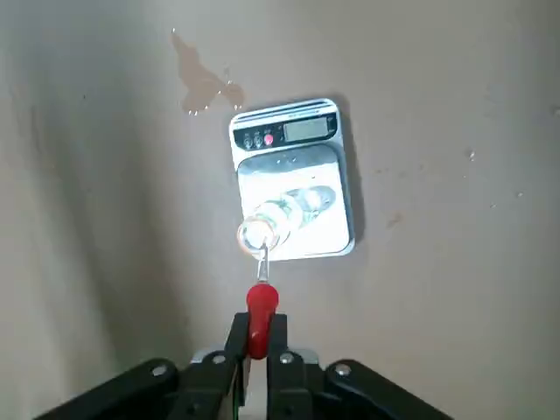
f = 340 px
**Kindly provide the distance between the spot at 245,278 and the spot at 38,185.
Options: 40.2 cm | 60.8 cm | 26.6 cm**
40.2 cm

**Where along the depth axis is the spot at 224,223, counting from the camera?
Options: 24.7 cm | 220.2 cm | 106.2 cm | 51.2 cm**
51.2 cm

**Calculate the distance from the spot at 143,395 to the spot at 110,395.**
0.8 cm

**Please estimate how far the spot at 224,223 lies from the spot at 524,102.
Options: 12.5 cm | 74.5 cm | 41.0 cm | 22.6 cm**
41.0 cm

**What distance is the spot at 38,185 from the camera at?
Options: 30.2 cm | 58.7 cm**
58.7 cm

